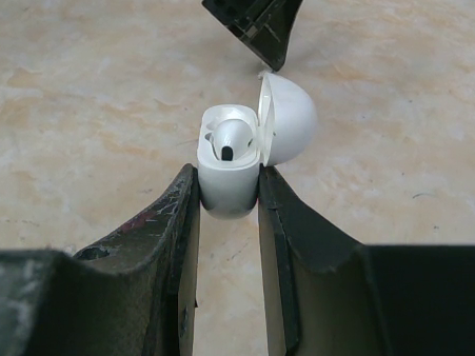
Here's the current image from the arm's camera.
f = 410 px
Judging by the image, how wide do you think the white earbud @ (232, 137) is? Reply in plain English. The real width of the white earbud @ (232, 137) is roughly 1.3 centimeters.
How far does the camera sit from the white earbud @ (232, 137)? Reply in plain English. From where the picture was taken, the white earbud @ (232, 137) is about 13.1 centimeters away.
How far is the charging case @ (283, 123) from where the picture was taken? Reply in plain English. Measured from the camera, the charging case @ (283, 123) is 12.7 centimeters away.
